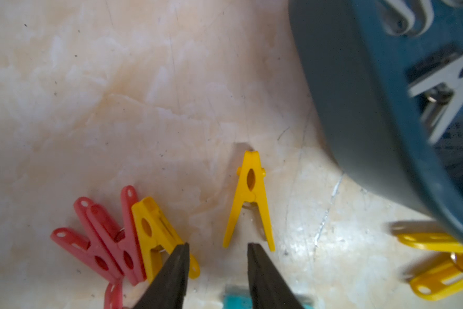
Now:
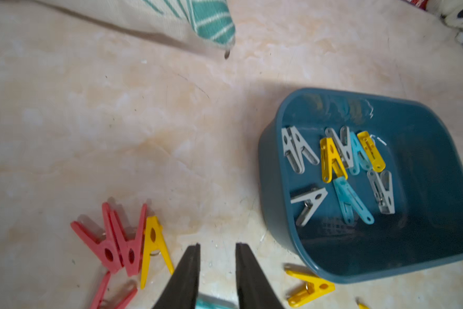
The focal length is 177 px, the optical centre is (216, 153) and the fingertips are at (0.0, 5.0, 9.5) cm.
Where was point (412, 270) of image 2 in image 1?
out of view
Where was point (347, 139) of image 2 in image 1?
out of view
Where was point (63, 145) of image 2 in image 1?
[17, 141]
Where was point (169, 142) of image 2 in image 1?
[136, 84]
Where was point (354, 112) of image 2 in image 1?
out of view
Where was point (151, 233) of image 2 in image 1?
[143, 226]
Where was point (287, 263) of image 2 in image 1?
[397, 222]
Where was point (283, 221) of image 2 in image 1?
[384, 145]
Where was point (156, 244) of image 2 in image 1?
[154, 239]
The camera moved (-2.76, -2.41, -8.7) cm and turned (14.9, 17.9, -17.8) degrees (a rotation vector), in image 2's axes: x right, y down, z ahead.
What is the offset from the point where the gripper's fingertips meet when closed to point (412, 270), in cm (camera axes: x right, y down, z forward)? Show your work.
In image 1: out of view, so can't triangulate
Depth ≈ 15.9 cm
Right of the camera ≈ 17.7 cm
Down from the camera ≈ 9.9 cm
From the fingertips = (right, down, depth) - fingertips = (17.7, 9.9, 15.9) - (0.0, 5.0, 9.5) = (17.7, 4.9, 6.4) cm
Between the fingers? no
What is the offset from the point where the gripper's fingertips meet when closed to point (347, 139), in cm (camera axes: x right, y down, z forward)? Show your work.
In image 1: out of view, so can't triangulate
Depth ≈ 24.6 cm
Right of the camera = (x - centre x) · depth / focal length = (347 - 216) · 24.6 / 177 = 18.2 cm
Down from the camera = (y - centre y) · depth / focal length = (139 - 153) · 24.6 / 177 = -1.9 cm
From the fingertips = (right, down, depth) - fingertips = (18.2, -1.9, 24.6) - (0.0, 5.0, 9.5) = (18.2, -6.9, 15.1) cm
Between the fingers? no
